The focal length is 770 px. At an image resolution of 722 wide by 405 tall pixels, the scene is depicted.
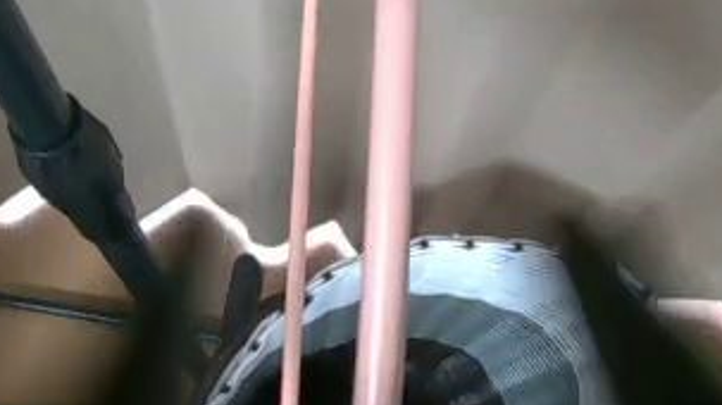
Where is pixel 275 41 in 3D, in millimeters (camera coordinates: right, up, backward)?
(-71, 133, -650)

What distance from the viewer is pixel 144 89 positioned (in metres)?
0.74

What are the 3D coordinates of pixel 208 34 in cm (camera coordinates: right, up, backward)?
(-12.5, 13.8, -64.1)

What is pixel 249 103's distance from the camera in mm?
755

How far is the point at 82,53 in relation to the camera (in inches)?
27.51

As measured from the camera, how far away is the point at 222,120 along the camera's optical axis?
2.598ft

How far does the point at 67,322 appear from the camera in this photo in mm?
977

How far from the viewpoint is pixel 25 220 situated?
1.01 meters

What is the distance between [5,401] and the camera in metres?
0.94

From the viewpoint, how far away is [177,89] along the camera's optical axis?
741mm

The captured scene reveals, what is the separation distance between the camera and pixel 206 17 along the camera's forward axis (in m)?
0.62

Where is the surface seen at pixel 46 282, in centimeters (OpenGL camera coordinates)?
(-41.0, -10.4, -98.7)
